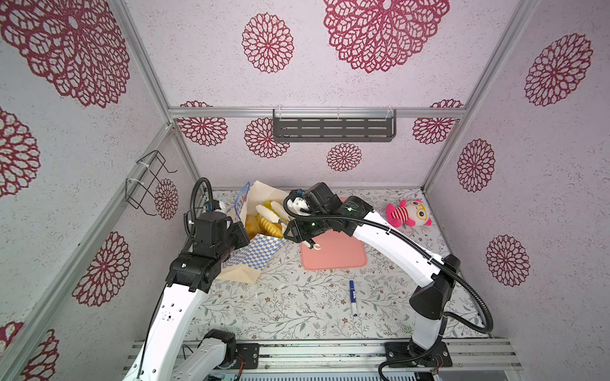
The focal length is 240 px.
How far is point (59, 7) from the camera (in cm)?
54.4
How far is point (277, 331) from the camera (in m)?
0.808
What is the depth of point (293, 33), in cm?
76.2
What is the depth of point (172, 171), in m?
0.900
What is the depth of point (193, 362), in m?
0.536
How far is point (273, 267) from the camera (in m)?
0.956
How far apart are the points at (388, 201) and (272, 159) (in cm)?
61.4
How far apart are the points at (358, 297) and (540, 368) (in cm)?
54.0
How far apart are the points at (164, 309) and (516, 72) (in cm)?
116.3
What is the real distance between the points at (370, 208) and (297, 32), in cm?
63.5
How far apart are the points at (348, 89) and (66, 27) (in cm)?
80.6
